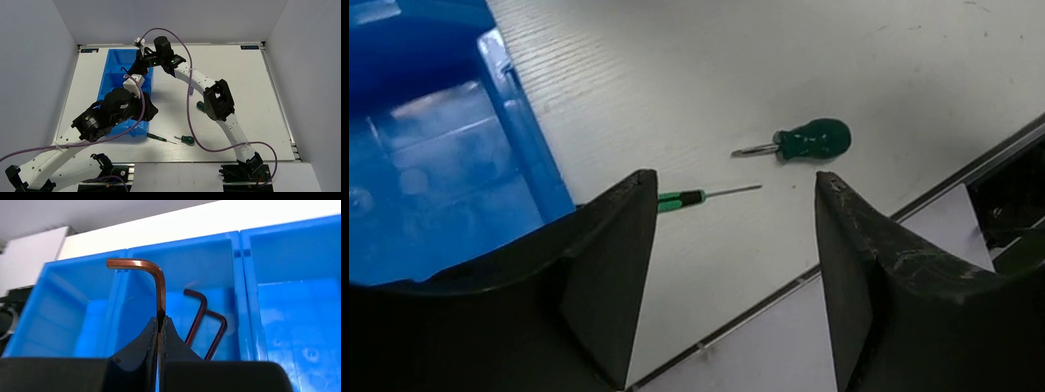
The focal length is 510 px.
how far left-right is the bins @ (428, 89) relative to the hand 20.5cm to the left
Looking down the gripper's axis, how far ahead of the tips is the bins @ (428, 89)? About 14.0cm
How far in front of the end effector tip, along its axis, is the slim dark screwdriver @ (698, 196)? About 12.1cm
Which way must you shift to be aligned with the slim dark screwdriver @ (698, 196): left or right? Left
